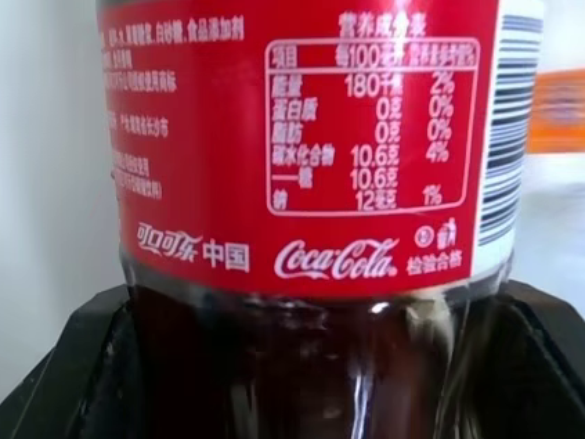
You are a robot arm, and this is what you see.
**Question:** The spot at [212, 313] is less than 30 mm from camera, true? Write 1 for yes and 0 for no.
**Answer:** 0

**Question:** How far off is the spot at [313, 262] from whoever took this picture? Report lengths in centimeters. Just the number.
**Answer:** 6.1

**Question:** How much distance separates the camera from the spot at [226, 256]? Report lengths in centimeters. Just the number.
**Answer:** 6.2

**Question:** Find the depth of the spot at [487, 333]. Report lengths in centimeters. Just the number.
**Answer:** 7.5

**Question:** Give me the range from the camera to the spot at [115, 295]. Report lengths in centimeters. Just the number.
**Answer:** 8.2

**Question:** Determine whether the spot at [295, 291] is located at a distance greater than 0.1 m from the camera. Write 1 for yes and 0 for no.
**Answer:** 0

